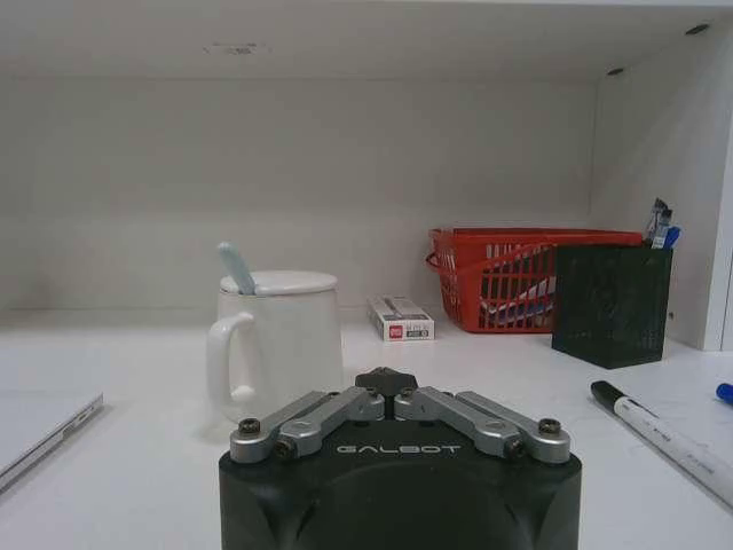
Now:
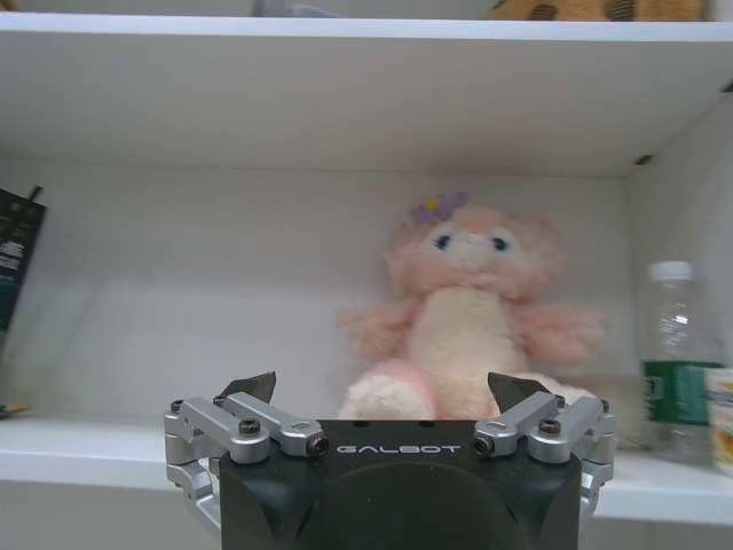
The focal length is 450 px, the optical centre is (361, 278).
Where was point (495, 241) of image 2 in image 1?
out of view
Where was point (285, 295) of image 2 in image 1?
out of view
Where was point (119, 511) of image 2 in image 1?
[182, 142]
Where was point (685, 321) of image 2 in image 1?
out of view
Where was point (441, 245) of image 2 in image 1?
out of view
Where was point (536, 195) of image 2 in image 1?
out of view
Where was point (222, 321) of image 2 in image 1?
out of view
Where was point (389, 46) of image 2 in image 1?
out of view
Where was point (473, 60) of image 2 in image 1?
out of view
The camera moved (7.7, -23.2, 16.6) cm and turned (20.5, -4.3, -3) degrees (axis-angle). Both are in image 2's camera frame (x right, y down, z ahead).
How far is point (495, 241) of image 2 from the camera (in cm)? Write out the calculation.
In image 1: out of view, so can't triangulate
Depth ≈ 44.7 cm
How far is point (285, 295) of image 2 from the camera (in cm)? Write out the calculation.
In image 1: out of view, so can't triangulate
Depth ≈ 55.3 cm
